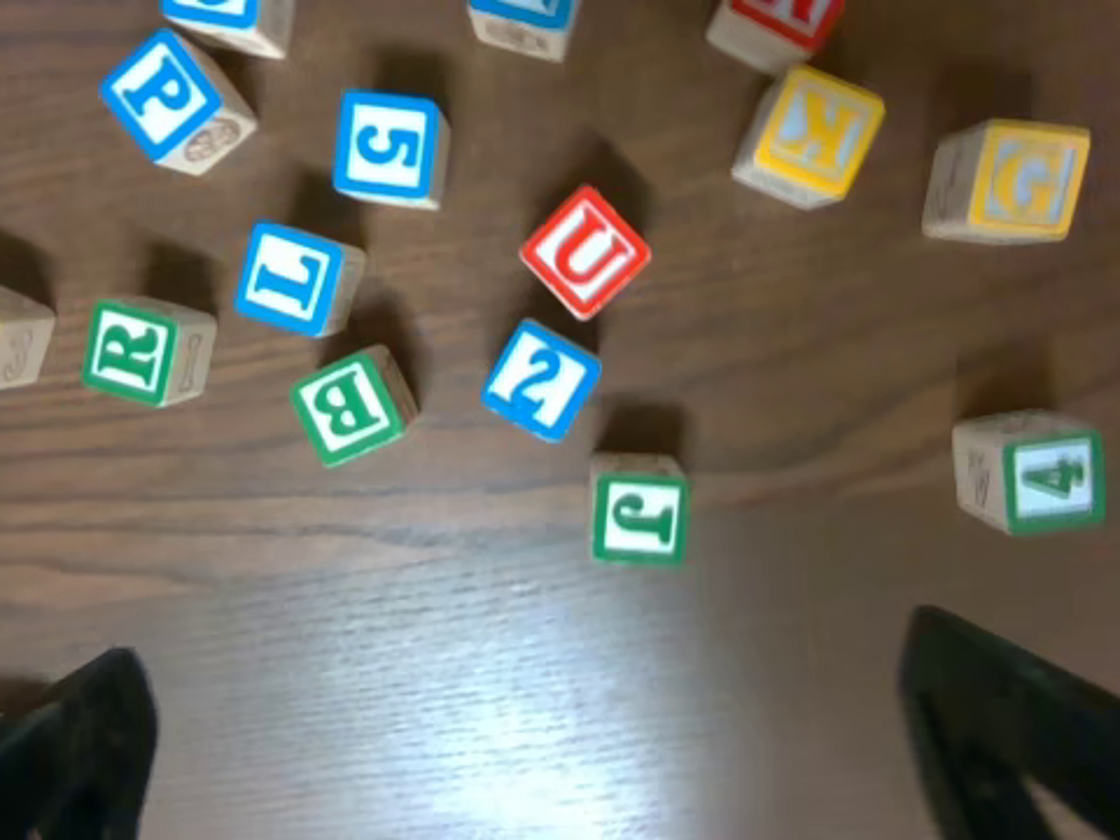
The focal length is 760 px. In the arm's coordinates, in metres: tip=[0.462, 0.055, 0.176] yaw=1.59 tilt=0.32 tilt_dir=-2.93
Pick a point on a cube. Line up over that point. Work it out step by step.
Cube: at (185, 115)
Where the gripper would land: (534, 454)
Gap right in the image ~ -0.109 m
Gap up in the image ~ 0.111 m
Image right, in the arm's axes = (cos(yaw), sin(yaw)) = (cos(1.59), sin(1.59)) = (-0.019, 1.000)
Image up, in the arm's axes = (-sin(yaw), cos(yaw)) = (-1.000, -0.019)
Move = gap right * image right + gap up * image up = -0.109 * (-0.019, 1.000) + 0.111 * (-1.000, -0.019) = (-0.109, -0.111) m
New position = tip + move = (0.462, 0.055) + (-0.109, -0.111) = (0.353, -0.056) m
Distance to move = sqrt((-0.109)**2 + (-0.111)**2) = 0.156 m
Lined up before the move (within 0.02 m)? 0.156 >= 0.02, so no
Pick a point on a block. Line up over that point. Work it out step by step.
Block: at (1009, 164)
Where the gripper would land: (534, 454)
Gap right in the image ~ 0.140 m
Gap up in the image ~ 0.094 m
Image right, in the arm's axes = (cos(yaw), sin(yaw)) = (cos(1.59), sin(1.59)) = (-0.019, 1.000)
Image up, in the arm's axes = (-sin(yaw), cos(yaw)) = (-1.000, -0.019)
Move = gap right * image right + gap up * image up = 0.140 * (-0.019, 1.000) + 0.094 * (-1.000, -0.019) = (-0.097, 0.138) m
New position = tip + move = (0.462, 0.055) + (-0.097, 0.138) = (0.365, 0.193) m
Distance to move = sqrt((-0.097)**2 + 0.138**2) = 0.169 m
Lined up before the move (within 0.02 m)? 0.169 >= 0.02, so no
